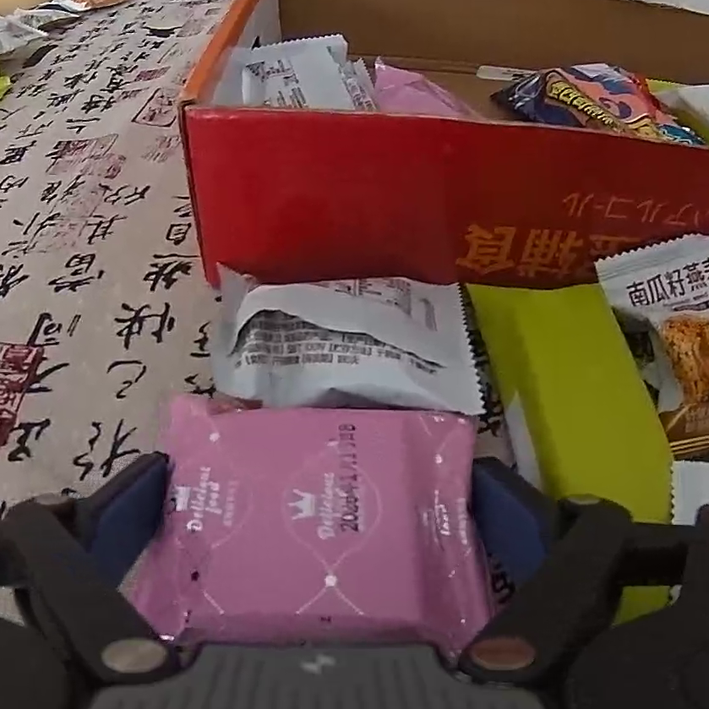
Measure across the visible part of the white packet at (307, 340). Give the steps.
Actual size ≈ 7.3 cm
Edge pixels: (216, 336), (470, 349)
Apparent size = √((470 - 216)² + (349 - 336)²) = 254 px
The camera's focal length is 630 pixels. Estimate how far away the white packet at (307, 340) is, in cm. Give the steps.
Distance = focal length × actual size / apparent size = 630 × 7.3 / 254 = 18.1 cm
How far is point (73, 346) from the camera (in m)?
0.200
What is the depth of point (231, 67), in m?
0.224
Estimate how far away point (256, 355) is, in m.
0.169
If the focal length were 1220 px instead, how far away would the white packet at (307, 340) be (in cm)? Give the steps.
Distance = focal length × actual size / apparent size = 1220 × 7.3 / 254 = 35.1 cm
